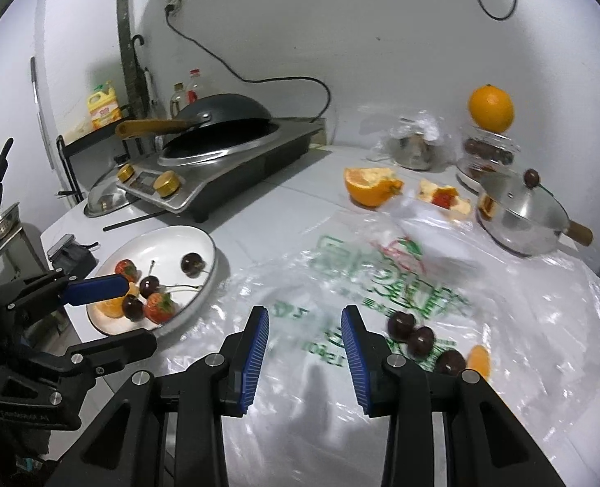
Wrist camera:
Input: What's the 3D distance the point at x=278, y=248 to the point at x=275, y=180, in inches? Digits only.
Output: 8.3
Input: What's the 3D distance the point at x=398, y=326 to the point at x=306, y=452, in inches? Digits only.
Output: 4.9
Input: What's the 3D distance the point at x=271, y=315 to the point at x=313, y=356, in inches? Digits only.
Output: 2.4
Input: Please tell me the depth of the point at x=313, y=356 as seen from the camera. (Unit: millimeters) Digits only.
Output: 200
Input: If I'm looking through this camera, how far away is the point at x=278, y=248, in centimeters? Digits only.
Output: 32.1
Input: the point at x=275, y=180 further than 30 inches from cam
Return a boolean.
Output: false
